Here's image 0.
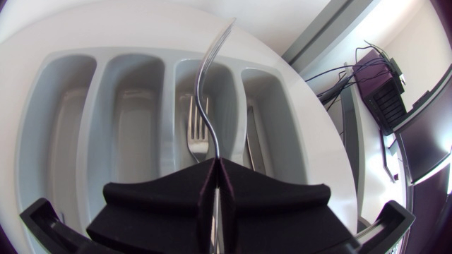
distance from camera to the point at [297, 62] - 327 millimeters
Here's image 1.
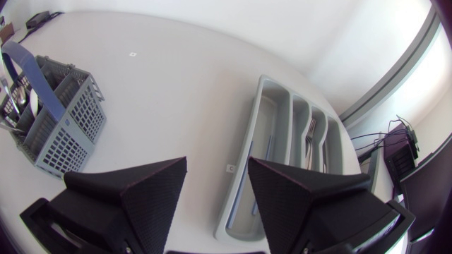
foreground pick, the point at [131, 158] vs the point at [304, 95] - the point at [131, 158]
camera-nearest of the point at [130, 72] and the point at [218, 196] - the point at [218, 196]
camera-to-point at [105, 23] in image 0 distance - 198 millimeters
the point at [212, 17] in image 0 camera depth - 303 millimeters
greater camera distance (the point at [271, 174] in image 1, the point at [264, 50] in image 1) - the point at [264, 50] in image 1
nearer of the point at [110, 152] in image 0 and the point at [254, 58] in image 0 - the point at [110, 152] in image 0
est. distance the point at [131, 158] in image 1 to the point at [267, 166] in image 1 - 236 millimeters
